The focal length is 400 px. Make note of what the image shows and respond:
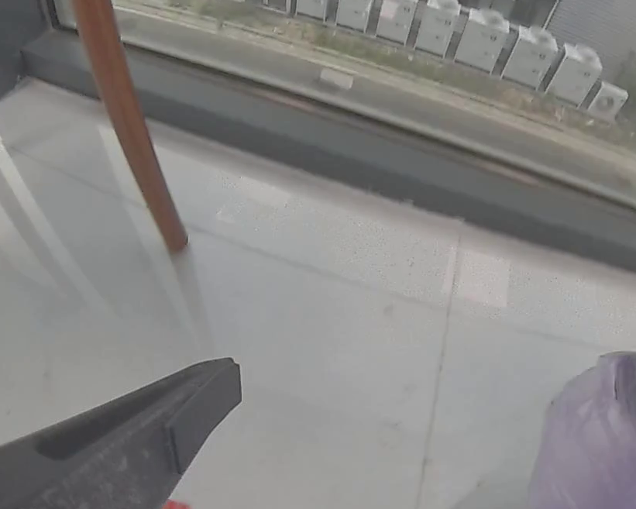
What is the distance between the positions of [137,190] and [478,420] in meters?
0.483

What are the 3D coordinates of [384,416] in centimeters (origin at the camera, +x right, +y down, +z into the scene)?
(6.1, 16.4, 39.9)

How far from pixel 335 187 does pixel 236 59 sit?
0.234 meters

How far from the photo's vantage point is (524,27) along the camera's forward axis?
13.96 inches

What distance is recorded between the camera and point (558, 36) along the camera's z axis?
0.345 metres

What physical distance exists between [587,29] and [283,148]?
40.5cm

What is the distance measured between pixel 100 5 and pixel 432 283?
16.81 inches

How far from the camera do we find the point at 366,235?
1.657ft

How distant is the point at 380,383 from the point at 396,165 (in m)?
0.266

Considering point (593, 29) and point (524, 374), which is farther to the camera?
point (524, 374)

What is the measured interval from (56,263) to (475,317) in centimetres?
49.1

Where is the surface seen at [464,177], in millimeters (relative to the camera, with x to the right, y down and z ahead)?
(192, -98, 500)

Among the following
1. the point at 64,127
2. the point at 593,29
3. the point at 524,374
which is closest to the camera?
the point at 593,29

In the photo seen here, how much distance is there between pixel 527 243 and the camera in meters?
0.513

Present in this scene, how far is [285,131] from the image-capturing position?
0.518 meters

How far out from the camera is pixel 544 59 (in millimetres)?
373

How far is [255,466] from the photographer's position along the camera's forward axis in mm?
369

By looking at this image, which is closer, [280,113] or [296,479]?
[296,479]

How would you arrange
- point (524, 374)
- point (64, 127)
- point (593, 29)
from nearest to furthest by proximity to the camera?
point (593, 29) → point (524, 374) → point (64, 127)

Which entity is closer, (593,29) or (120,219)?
(593,29)

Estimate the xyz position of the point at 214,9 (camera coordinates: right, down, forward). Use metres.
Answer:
(-0.153, -0.317, 0.480)

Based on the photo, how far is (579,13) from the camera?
31.5 centimetres

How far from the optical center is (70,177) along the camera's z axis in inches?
20.03
